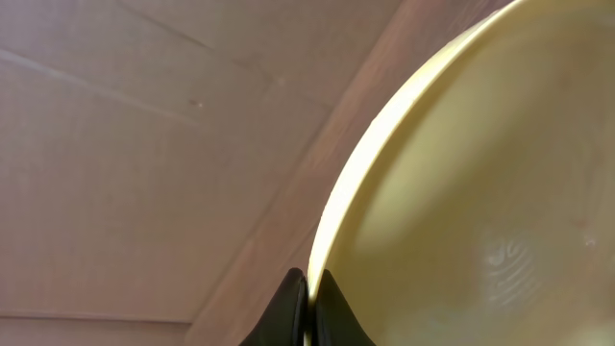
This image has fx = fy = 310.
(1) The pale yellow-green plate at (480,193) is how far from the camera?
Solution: 11 cm
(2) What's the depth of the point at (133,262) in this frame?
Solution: 76 cm
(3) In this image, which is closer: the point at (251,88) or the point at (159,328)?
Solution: the point at (251,88)
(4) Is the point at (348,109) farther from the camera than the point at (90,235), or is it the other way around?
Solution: the point at (90,235)
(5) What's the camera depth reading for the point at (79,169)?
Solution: 57 cm
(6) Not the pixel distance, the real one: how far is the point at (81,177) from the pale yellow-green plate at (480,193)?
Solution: 68 cm
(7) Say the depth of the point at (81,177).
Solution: 58 cm
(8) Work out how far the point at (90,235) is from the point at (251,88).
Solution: 48 cm
